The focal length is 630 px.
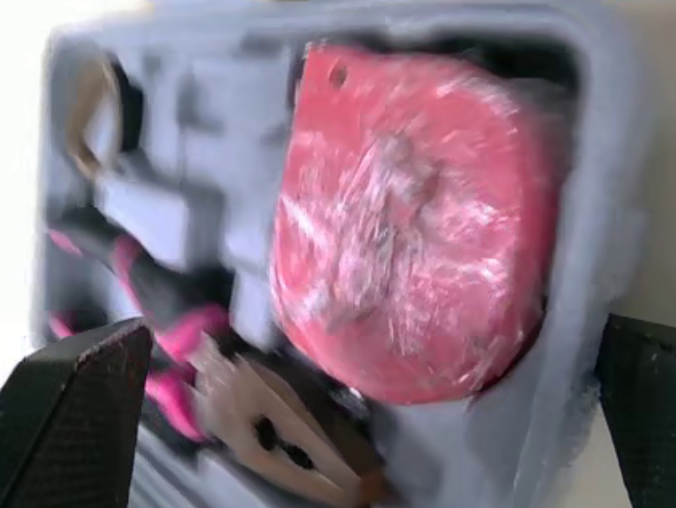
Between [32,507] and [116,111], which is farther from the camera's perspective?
[116,111]

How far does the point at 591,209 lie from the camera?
78 mm

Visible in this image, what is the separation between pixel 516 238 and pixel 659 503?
3.8cm

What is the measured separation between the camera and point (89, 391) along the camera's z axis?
0.073 meters

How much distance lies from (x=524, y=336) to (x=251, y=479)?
0.084 metres

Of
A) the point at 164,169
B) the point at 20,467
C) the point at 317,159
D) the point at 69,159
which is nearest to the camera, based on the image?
the point at 20,467

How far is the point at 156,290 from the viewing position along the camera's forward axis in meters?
0.153

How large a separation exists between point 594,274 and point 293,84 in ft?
0.241

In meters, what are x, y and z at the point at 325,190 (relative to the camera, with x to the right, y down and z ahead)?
(-0.002, -0.010, 0.106)

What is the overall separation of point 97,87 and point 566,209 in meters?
0.155

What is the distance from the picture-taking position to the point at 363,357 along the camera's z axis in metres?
0.101

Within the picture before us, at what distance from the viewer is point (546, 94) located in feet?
0.275

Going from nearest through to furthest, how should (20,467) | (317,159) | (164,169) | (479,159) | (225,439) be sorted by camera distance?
(20,467) → (479,159) → (317,159) → (225,439) → (164,169)

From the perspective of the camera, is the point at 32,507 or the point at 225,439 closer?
the point at 32,507

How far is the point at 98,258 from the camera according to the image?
177 mm

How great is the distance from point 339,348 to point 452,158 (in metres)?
0.037

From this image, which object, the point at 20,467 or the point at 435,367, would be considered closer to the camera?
the point at 20,467

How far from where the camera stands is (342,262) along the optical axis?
0.104m

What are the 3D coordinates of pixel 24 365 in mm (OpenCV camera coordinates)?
(-37, 13, 72)

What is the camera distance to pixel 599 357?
3.68 inches

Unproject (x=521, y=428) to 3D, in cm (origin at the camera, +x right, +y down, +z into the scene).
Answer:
(2.6, 2.5, 8.8)

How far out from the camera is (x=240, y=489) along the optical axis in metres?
0.145

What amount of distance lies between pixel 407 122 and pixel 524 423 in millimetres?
46
